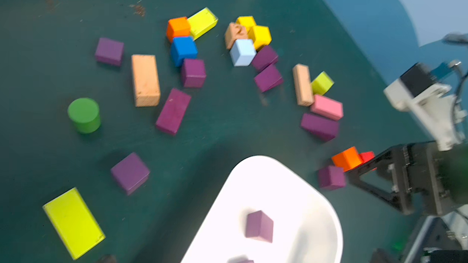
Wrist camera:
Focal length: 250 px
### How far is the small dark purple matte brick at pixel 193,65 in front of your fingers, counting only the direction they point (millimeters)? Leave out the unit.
287

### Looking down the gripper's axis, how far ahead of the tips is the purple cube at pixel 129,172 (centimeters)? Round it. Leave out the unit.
15

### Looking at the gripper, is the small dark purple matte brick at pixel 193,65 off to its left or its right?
left

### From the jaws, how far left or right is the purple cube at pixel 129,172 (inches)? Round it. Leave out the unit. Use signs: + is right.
-5

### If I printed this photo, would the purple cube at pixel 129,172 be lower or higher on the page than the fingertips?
higher

